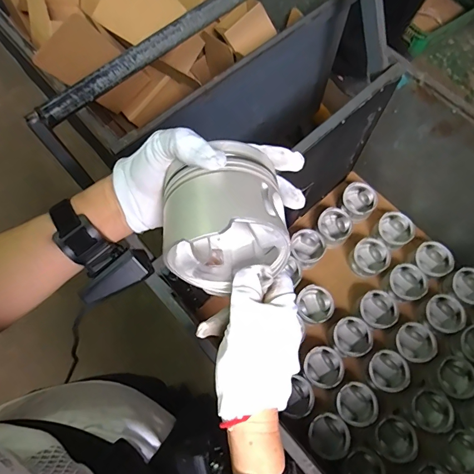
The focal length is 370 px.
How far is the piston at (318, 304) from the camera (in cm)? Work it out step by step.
Opposite edges: (313, 284), (313, 324)
Actual span ~ 11.6 cm
Apparent span = 324 - 284 = 40 px
Depth = focal length * actual span / apparent span = 370 * 11.6 / 40 = 107.3 cm
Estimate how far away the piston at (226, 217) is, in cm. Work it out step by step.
Opposite edges: (223, 140), (223, 296)
Actual span ~ 13.6 cm
Apparent span = 296 - 140 = 156 px
Depth = focal length * actual span / apparent span = 370 * 13.6 / 156 = 32.3 cm
